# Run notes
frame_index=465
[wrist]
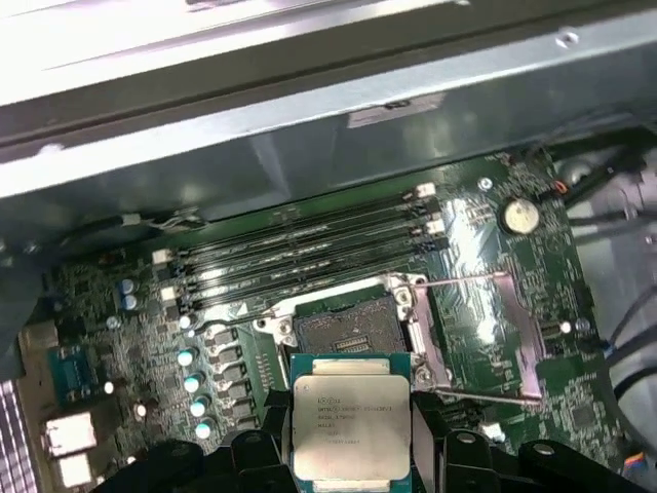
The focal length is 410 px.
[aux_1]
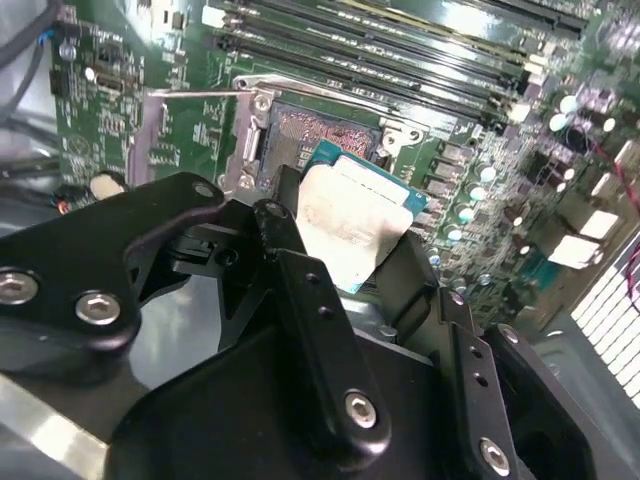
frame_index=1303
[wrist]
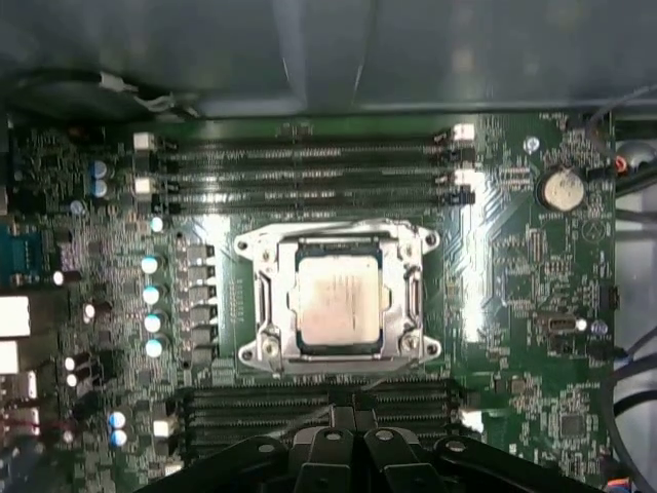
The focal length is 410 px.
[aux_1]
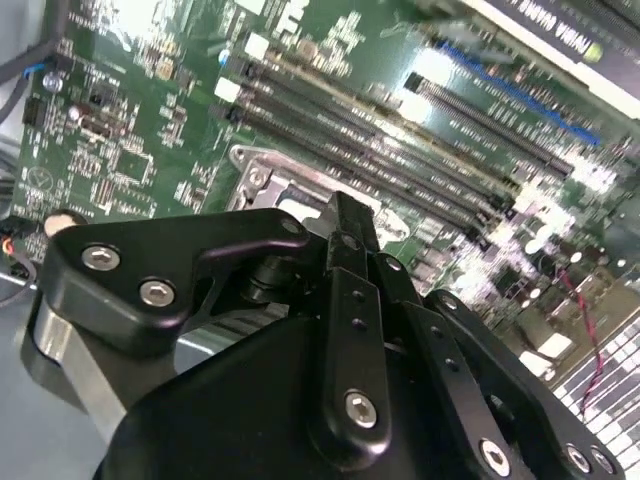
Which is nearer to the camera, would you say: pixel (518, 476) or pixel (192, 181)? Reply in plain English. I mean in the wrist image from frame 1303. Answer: That's pixel (518, 476).
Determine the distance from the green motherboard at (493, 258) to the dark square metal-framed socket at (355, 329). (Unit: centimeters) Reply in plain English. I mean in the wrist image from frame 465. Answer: About 9.1 cm, straight-line.
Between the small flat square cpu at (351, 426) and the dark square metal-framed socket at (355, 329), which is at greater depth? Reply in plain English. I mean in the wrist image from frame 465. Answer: My answer is the dark square metal-framed socket.
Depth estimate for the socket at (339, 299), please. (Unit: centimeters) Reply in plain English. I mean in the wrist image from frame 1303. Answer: It's 20.1 cm away.
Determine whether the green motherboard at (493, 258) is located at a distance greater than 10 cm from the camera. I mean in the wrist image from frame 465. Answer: yes
